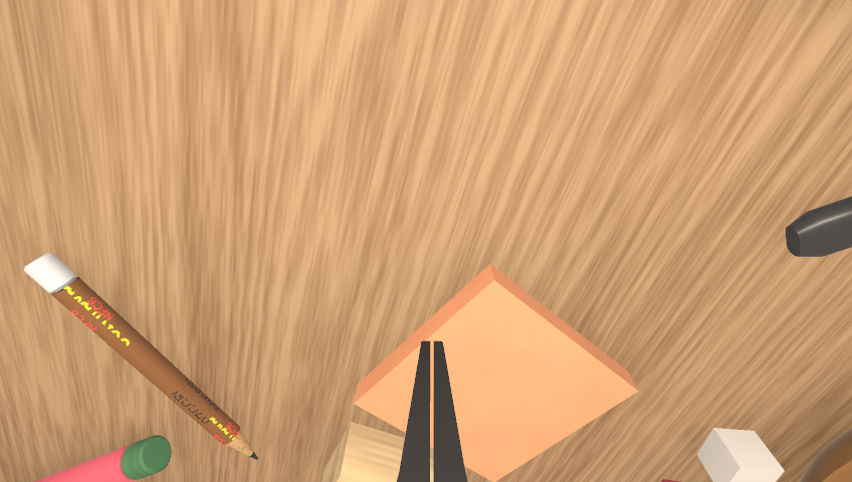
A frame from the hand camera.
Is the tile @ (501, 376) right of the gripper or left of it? Right.
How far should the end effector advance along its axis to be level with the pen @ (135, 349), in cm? 1.4 centimetres.
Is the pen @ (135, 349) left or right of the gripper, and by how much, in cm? 10.8 centimetres to the left.
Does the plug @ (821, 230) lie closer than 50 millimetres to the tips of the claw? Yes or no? No.
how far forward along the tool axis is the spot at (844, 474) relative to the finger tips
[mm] 21 millimetres.
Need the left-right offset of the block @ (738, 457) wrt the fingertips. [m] 0.123 metres to the right.
